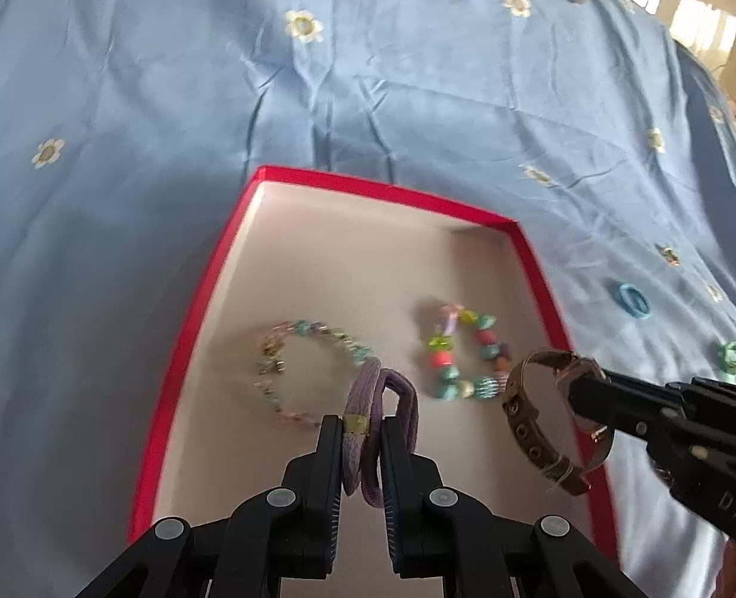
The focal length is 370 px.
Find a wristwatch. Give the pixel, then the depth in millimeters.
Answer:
(531,425), 115 millimeters

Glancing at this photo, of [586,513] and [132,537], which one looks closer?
[132,537]

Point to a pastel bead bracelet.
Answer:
(311, 374)

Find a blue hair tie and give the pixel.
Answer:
[634, 300]

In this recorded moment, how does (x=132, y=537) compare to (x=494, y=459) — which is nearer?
(x=132, y=537)

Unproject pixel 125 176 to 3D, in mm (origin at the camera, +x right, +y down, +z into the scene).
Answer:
(-224, -121, 276)

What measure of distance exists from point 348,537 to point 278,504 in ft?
0.26

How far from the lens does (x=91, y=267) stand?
0.665 feet

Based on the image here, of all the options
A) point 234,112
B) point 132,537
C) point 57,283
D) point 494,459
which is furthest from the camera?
point 234,112

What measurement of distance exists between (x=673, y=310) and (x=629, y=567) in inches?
10.56

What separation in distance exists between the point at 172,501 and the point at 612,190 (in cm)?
58.0

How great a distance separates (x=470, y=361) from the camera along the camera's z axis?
0.20 meters

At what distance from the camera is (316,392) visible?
17.0 centimetres

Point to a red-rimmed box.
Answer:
(201, 294)

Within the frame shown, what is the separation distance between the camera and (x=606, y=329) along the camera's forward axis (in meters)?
0.25

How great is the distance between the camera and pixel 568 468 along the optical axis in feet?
0.35

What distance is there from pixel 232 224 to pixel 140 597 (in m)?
0.19

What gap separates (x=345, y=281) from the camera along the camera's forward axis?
22.5cm

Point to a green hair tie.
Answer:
(732,358)

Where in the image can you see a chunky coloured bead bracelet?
[463,359]

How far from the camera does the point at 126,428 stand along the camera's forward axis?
0.14m

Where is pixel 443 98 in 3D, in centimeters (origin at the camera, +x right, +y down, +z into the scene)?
(9.4, -24.9, 40.0)

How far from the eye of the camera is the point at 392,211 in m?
0.28
